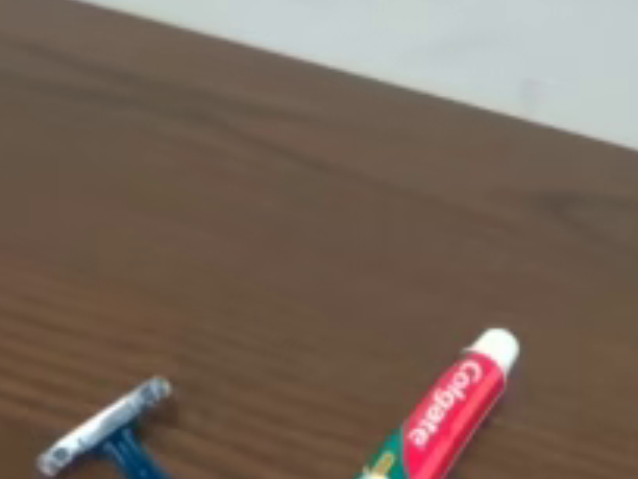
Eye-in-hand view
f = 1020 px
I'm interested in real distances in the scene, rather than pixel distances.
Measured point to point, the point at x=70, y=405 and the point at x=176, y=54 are 0.305 m apart.
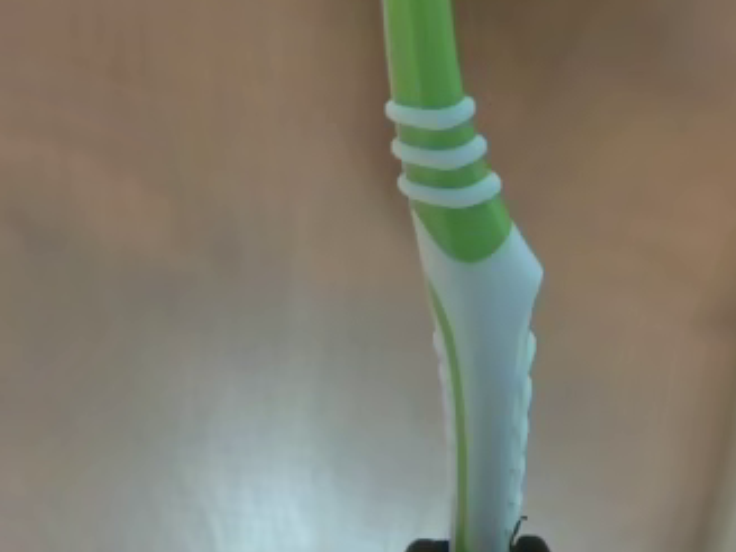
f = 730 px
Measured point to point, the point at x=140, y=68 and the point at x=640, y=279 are 0.170 m apart.
